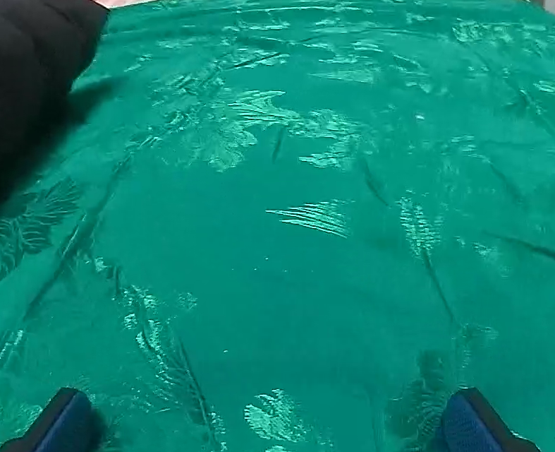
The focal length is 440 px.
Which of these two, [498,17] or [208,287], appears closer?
[208,287]

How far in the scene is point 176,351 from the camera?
135mm

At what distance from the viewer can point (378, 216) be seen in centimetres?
17.5

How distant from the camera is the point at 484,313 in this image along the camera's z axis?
13.3 centimetres

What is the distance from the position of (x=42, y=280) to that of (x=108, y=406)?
0.073 metres

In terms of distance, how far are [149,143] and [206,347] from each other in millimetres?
151

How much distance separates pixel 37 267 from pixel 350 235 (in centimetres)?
13.4

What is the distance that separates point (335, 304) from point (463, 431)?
6.3 centimetres

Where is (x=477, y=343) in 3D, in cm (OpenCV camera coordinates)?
(6.4, 3.6, 12.5)

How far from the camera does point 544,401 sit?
10.5cm

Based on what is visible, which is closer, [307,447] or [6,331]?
[307,447]

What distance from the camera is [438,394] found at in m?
0.115

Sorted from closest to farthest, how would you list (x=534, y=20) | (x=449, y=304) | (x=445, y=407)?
(x=445, y=407)
(x=449, y=304)
(x=534, y=20)

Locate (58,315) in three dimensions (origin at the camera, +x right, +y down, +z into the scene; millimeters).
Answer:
(-84, 33, 150)

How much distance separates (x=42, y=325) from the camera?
0.480 ft

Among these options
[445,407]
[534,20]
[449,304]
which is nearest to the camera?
[445,407]

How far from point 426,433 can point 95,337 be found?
0.372 feet

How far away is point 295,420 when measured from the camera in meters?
0.114

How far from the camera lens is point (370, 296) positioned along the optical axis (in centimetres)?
14.5

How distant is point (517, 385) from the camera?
0.365 ft

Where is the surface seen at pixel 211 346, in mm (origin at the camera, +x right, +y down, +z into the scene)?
(-21, 38, 135)

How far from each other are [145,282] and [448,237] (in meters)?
0.118

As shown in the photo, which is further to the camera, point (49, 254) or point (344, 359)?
point (49, 254)
